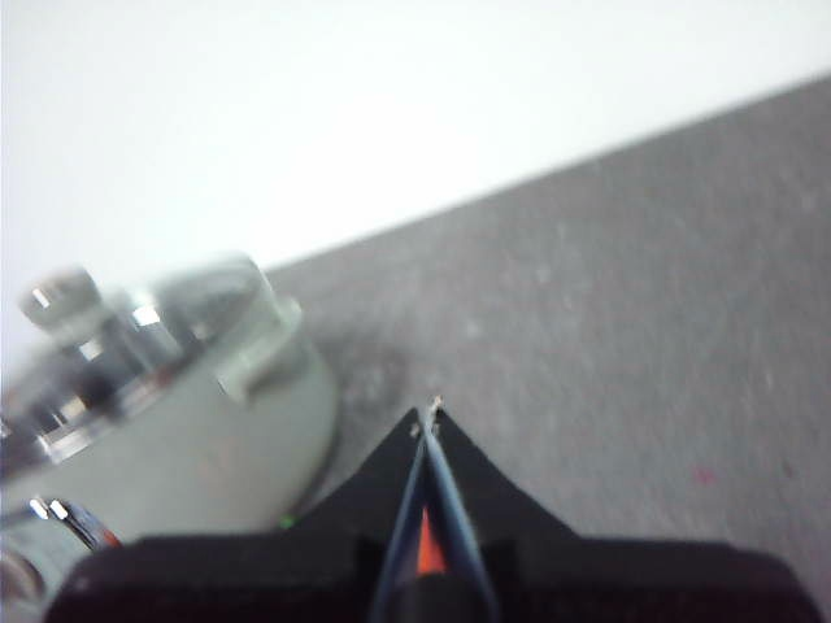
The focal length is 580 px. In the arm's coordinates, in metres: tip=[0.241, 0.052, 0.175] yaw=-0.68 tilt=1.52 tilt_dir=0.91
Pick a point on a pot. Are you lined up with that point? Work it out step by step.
Pot: pixel (196, 430)
Where the gripper would land if it went straight down: below the picture
Error right in the picture ~ -0.164 m
Error up in the picture ~ 0.163 m
Picture right, in the arm's axes = (cos(yaw), sin(yaw)) = (cos(-0.68), sin(-0.68)) = (0.778, -0.629)
Picture up, in the arm's axes = (-sin(yaw), cos(yaw)) = (0.629, 0.778)
Move = error right * picture right + error up * picture up = -0.164 * (0.778, -0.629) + 0.163 * (0.629, 0.778) = (-0.025, 0.230) m
Target = tip + move = (0.241, 0.052) + (-0.025, 0.230) = (0.216, 0.282) m
Length of the move = sqrt((-0.025)**2 + 0.230**2) = 0.231 m
Lined up (within 0.02 m)? 0.231 >= 0.02, so no
